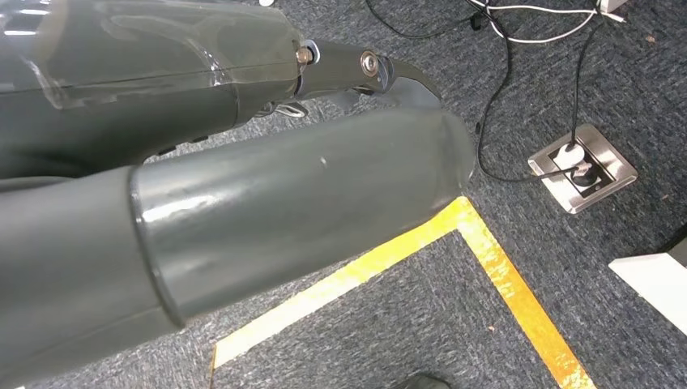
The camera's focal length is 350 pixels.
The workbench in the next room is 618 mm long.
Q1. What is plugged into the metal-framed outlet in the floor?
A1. A white plug and a black plug are in the floor outlet.

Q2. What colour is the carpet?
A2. Dark grey-blue

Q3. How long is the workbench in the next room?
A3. 618 mm

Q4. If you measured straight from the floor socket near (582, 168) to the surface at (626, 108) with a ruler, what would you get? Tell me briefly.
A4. Close to 0.14 m.

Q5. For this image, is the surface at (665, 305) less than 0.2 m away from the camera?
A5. No

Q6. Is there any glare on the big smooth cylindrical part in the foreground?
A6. Yes, bright white reflections

